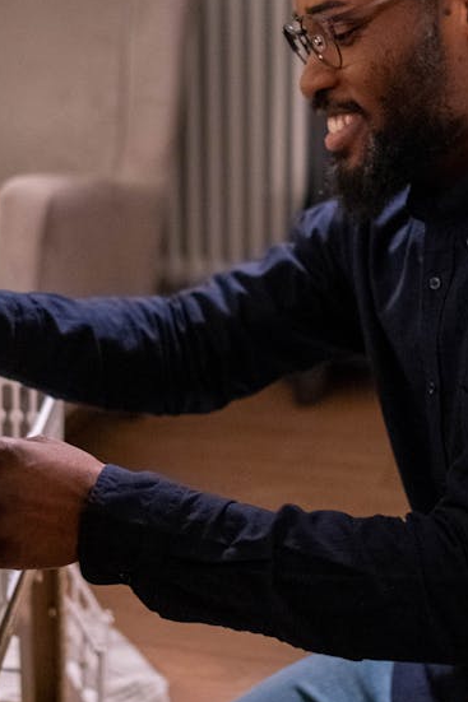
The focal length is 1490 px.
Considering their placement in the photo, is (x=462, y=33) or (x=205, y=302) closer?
(x=462, y=33)

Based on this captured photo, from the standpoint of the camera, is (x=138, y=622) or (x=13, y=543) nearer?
(x=13, y=543)

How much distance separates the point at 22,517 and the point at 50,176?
1633 millimetres

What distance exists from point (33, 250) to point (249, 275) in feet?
2.97

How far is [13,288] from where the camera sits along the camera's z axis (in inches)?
101

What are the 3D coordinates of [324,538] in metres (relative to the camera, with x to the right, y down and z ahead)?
(0.07, 0.15, 1.19)

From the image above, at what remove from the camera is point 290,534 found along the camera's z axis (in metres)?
1.19

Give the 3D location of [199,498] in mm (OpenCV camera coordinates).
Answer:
(-28, 119, 1200)

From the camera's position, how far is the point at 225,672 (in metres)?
2.19

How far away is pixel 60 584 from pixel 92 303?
1.29 ft

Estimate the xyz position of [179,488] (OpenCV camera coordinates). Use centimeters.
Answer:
(-4, 11, 120)

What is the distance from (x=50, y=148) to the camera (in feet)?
9.75

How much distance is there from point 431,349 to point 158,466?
143cm

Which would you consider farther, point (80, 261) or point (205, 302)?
point (80, 261)

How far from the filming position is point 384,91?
1410mm

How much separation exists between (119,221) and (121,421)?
0.45 meters

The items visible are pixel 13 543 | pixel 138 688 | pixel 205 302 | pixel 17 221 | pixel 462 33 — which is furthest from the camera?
pixel 17 221

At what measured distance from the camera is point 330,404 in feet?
10.6

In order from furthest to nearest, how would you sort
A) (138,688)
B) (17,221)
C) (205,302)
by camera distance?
1. (17,221)
2. (138,688)
3. (205,302)

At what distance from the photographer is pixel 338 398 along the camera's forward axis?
3.26m

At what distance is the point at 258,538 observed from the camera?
3.90 ft

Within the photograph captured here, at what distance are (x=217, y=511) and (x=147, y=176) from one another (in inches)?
71.1

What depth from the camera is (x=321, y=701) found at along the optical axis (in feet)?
5.35
